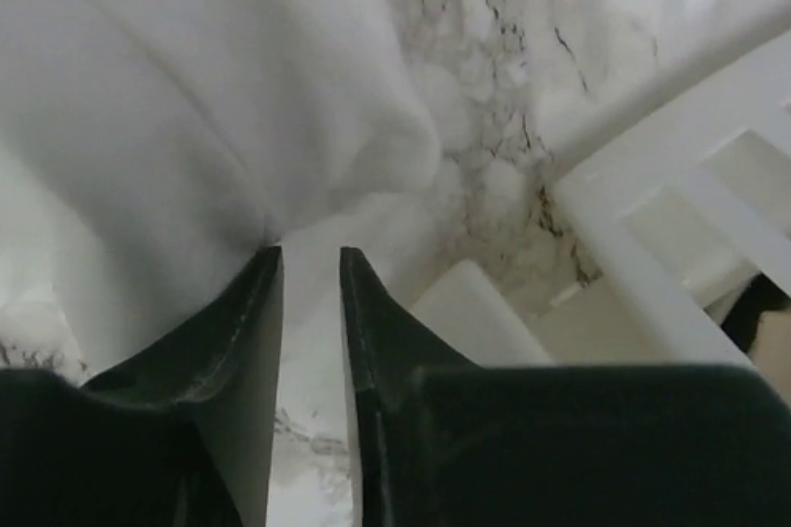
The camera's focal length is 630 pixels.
[INFO] the white fabric at pixel (115,64) lateral side relative to the gripper: Left
[INFO] camera-to-white fabric at pixel (115,64) distance: 108mm
